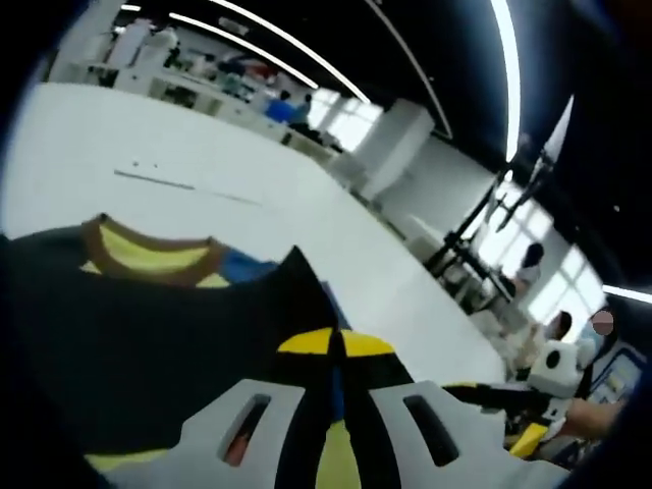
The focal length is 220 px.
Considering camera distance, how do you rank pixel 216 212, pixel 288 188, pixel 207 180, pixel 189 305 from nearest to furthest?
1. pixel 189 305
2. pixel 216 212
3. pixel 207 180
4. pixel 288 188

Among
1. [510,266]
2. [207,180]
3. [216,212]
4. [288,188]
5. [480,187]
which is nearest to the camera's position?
[216,212]

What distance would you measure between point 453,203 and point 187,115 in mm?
4481

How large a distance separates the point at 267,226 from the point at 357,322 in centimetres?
16.9

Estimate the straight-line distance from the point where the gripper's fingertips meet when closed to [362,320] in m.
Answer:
0.128

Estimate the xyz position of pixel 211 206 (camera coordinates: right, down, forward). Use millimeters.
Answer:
(-153, -41, 237)

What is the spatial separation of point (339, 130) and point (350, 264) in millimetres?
5327

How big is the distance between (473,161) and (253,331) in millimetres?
5003

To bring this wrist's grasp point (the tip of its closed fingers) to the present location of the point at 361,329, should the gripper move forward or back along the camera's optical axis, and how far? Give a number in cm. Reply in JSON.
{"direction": "forward", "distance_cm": 9.9}

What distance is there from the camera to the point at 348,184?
261.9 cm

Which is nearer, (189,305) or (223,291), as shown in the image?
(189,305)

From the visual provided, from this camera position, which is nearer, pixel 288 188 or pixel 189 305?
pixel 189 305

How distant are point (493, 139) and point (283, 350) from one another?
4398mm

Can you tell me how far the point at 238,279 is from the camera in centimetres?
17.2

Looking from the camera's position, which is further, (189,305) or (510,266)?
(510,266)

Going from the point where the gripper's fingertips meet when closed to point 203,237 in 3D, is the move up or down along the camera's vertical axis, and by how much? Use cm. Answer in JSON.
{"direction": "up", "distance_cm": 5.2}

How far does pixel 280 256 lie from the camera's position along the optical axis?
0.249 meters

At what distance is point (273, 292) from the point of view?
0.576 ft

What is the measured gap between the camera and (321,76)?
4.772 metres

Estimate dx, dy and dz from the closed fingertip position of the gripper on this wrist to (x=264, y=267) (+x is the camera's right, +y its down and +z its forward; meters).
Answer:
(-0.067, -0.022, 0.082)

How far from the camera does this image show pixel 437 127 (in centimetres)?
397.7

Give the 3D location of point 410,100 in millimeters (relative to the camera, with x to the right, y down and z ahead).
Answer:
(1583, -2916, 3673)

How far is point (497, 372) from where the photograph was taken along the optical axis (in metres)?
0.320

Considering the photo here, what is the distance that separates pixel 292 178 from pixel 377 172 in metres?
3.617

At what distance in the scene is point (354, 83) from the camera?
436.4 cm

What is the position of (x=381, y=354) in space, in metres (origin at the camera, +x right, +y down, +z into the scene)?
(0.020, 0.050, 0.083)

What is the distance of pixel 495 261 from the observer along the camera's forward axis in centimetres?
336.2
